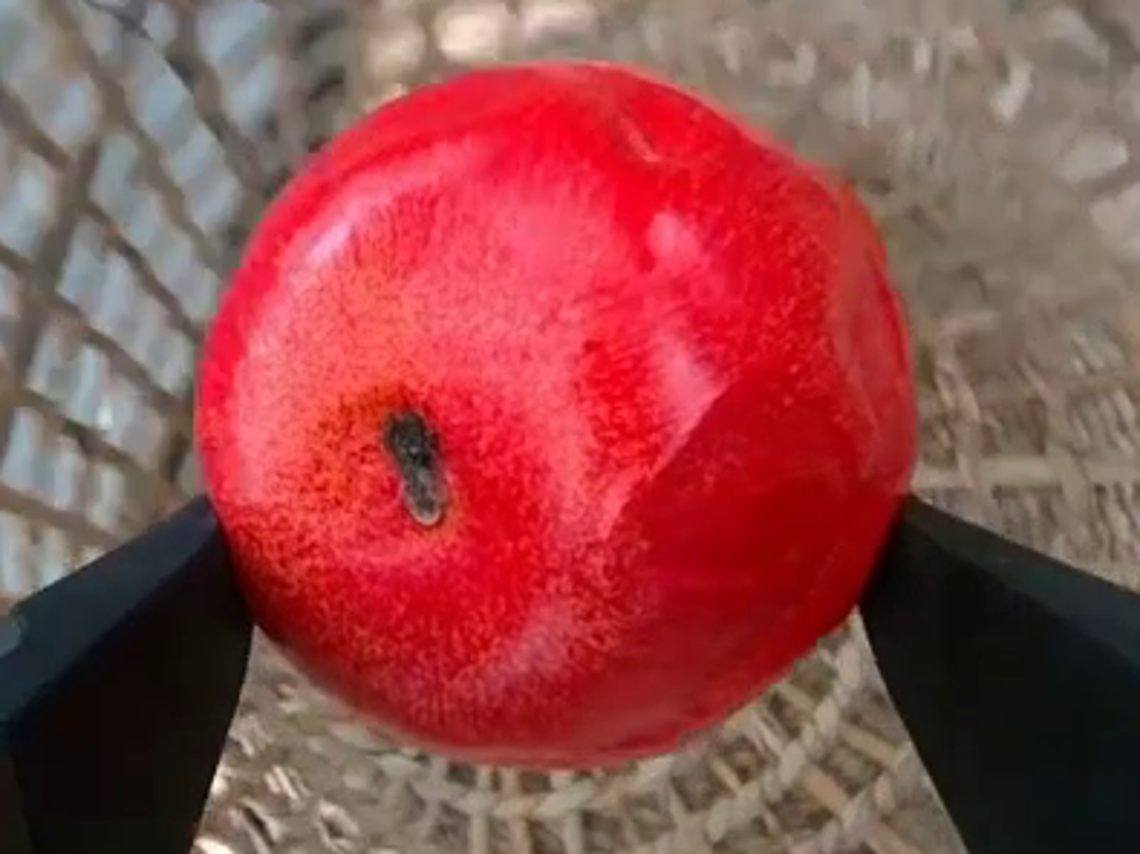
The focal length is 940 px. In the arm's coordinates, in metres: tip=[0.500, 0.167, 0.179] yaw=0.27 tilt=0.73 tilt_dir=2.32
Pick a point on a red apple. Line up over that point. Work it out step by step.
Red apple: at (555, 402)
Where the gripper would land: (564, 544)
Error right in the picture ≈ 0.011 m
Error up in the picture ≈ 0.007 m
Picture right, in the arm's axes = (cos(yaw), sin(yaw)) = (cos(0.27), sin(0.27)) = (0.964, 0.267)
Picture up, in the arm's axes = (-sin(yaw), cos(yaw)) = (-0.267, 0.964)
Move = error right * picture right + error up * picture up = 0.011 * (0.964, 0.267) + 0.007 * (-0.267, 0.964) = (0.009, 0.010) m
New position = tip + move = (0.500, 0.167) + (0.009, 0.010) = (0.509, 0.177) m
Distance to move = sqrt(0.009^2 + 0.010^2) = 0.013 m
Already lined up (within 0.02 m)? 0.013 < 0.02, so yes
